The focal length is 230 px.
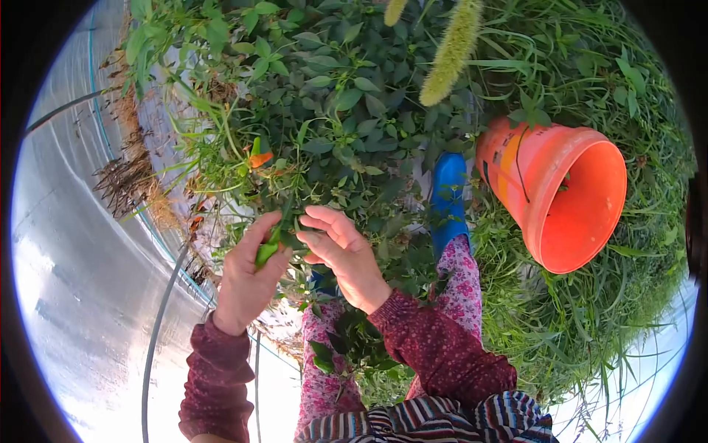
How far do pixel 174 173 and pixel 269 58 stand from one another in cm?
59.2

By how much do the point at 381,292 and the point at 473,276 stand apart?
0.801 feet

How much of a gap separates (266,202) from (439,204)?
0.44 m

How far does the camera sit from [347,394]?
38.4cm

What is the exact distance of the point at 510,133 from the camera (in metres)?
0.40

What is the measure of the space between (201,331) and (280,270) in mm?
135

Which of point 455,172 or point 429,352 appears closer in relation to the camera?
point 429,352

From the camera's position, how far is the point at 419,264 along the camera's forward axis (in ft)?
1.43

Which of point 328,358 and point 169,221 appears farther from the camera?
point 169,221

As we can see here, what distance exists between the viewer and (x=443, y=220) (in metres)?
0.49

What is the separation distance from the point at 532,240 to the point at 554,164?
0.15 metres

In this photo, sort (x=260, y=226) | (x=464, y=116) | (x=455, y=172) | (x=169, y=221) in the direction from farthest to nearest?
(x=169, y=221)
(x=455, y=172)
(x=464, y=116)
(x=260, y=226)

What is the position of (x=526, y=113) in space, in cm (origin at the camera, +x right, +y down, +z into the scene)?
(31.9, -22.0, 29.9)

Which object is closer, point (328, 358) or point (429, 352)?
point (429, 352)

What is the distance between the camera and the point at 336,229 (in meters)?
0.29

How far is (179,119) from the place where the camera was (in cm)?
49.9

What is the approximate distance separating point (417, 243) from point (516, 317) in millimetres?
815

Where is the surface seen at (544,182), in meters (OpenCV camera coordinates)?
(0.305, -0.077, 0.272)

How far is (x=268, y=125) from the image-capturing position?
0.45 metres

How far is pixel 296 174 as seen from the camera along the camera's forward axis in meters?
0.40

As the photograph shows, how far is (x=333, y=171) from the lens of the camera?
486 mm

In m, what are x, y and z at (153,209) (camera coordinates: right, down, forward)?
(-0.872, -0.085, 0.672)

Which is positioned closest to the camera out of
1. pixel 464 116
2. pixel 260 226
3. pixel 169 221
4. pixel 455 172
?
pixel 260 226
